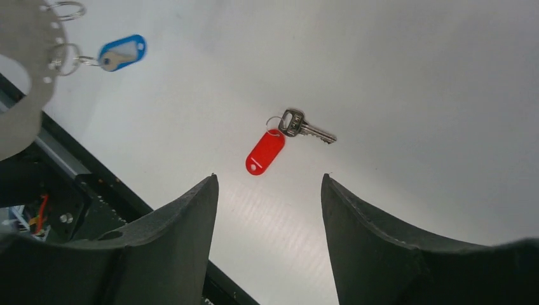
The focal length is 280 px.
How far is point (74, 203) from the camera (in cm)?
34.6
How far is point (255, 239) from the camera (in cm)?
26.4
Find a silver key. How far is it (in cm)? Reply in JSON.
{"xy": [298, 127], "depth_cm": 24.5}
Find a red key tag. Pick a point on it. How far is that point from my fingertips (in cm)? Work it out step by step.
Where the fingertips would meet: pixel (268, 183), depth ~ 14.9 cm
Red key tag: pixel (270, 145), depth ~ 25.3 cm
Forward = object depth - fingertip depth = 25.3 - 14.9 = 10.4 cm
Right of the fingertips ~ 0.0 cm
Down from the fingertips ~ -2.3 cm
Straight-line distance = sqrt(forward**2 + right**2 + down**2) = sqrt(10.4**2 + 0.0**2 + (-2.3)**2) = 10.7 cm
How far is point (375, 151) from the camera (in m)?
0.22
